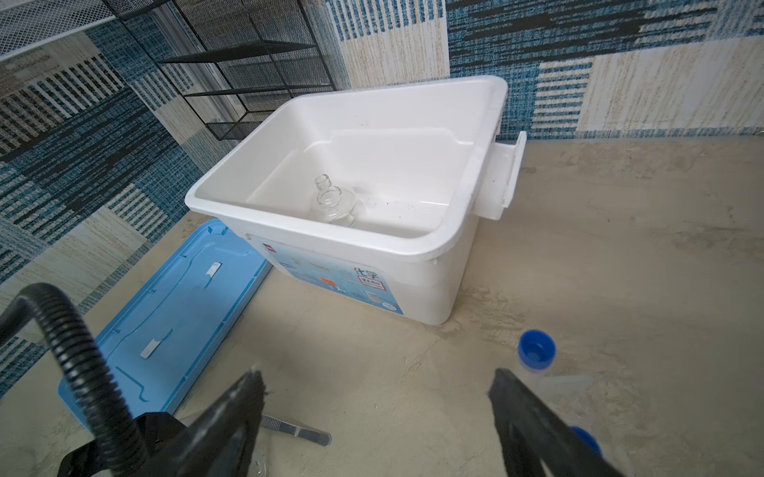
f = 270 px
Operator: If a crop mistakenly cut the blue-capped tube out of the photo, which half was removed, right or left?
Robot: right
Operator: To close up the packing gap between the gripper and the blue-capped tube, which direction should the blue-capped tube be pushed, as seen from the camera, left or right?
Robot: left
